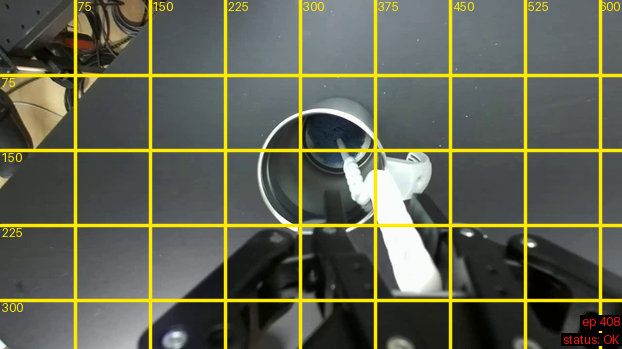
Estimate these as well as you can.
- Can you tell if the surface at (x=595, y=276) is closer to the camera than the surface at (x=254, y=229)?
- yep
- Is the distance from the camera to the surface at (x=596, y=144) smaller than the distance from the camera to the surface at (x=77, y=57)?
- yep
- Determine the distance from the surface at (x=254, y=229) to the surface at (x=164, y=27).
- 288 millimetres
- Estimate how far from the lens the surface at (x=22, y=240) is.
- 544 millimetres
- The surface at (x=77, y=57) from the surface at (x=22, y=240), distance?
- 303 millimetres
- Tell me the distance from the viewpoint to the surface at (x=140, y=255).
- 526 millimetres
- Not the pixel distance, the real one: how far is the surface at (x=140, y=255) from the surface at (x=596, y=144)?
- 621 millimetres
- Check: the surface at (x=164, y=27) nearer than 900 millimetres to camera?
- yep
